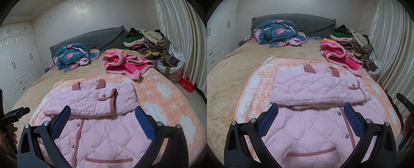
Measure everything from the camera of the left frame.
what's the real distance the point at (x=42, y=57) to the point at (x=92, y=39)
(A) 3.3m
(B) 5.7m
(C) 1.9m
(C) 1.9m
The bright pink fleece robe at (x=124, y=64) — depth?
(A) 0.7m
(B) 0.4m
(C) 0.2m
(A) 0.7m
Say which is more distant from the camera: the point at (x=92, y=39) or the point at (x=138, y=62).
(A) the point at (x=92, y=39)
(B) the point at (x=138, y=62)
(A) the point at (x=92, y=39)
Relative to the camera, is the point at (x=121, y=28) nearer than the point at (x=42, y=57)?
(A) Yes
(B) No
(A) Yes
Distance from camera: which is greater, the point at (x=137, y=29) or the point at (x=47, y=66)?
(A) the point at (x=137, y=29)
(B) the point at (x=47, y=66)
(B) the point at (x=47, y=66)
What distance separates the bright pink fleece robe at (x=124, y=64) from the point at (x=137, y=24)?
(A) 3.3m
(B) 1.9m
(B) 1.9m
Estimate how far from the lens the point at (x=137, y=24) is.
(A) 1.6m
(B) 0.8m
(A) 1.6m
